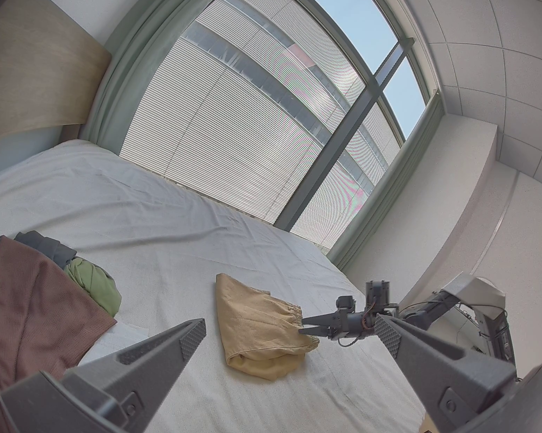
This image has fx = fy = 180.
Prompt: how much further is the surface at (408, 195) than the surface at (415, 276) from the cam
Answer in cm.
Response: 35 centimetres

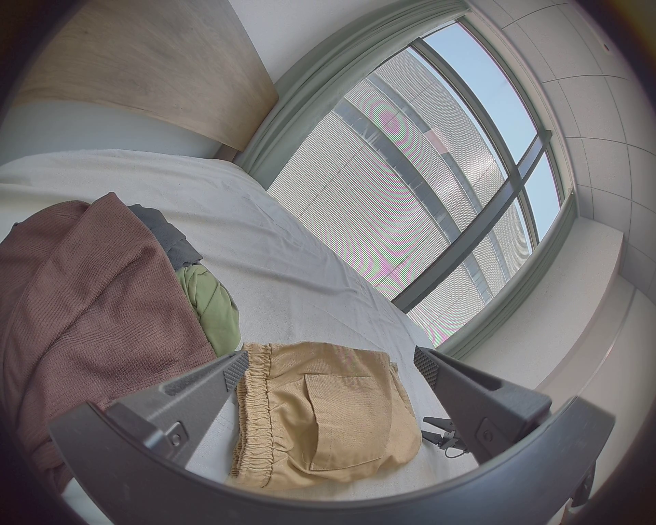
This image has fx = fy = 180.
Prompt: how much further is the surface at (372, 202) than the surface at (300, 329) from the cam
Answer in cm.
Response: 79 centimetres

